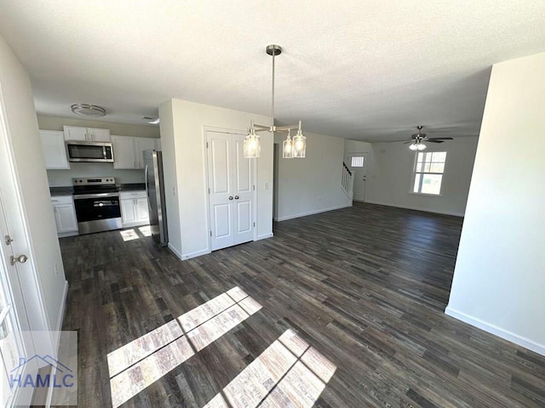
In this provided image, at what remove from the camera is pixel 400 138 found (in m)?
7.22

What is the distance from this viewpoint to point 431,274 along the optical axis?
3.26 m

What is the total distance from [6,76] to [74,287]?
93.4 inches

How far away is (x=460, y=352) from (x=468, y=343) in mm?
183

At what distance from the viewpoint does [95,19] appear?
1383mm

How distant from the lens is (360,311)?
95.3 inches

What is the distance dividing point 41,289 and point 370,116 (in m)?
4.89

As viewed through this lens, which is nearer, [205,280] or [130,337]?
[130,337]

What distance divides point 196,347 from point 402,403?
1.62 meters

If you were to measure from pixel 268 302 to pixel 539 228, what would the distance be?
2591 mm

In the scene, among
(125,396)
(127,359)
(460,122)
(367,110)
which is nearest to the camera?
(125,396)

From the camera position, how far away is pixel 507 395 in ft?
5.08

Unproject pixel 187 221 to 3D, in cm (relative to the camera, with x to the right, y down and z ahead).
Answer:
(-138, 29, 354)

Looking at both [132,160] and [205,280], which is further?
[132,160]

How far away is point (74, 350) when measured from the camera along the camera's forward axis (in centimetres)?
185

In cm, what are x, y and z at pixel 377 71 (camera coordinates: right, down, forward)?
(103, -129, 212)

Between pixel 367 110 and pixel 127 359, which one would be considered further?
pixel 367 110

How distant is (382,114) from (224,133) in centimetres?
282

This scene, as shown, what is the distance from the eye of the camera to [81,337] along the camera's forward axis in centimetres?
198

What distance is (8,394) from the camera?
46.9 inches

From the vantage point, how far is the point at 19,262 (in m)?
1.52

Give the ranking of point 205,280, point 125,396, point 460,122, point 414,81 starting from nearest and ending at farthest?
point 125,396 < point 414,81 < point 205,280 < point 460,122

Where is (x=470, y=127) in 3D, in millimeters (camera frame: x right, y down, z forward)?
(4616, -1777, 5055)
